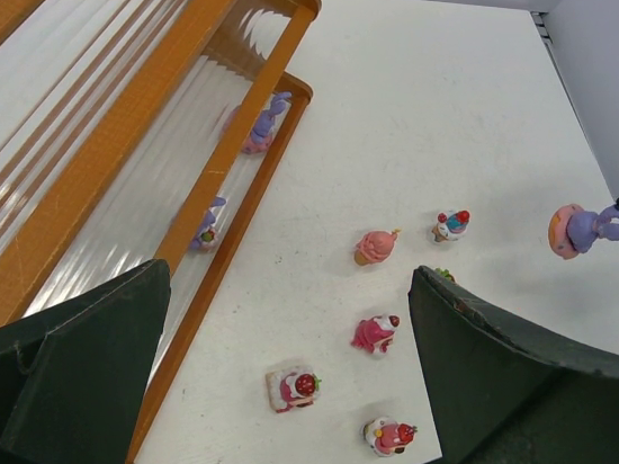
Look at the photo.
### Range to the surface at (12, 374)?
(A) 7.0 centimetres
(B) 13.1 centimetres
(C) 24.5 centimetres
A

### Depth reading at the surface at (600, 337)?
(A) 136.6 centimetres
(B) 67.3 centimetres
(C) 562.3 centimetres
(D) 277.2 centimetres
B

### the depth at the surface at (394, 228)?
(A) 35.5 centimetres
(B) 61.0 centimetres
B

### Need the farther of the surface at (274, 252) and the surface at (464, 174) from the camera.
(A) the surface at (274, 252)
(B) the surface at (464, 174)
B

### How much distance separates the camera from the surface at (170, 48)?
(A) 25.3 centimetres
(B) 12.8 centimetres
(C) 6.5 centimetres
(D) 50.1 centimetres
A

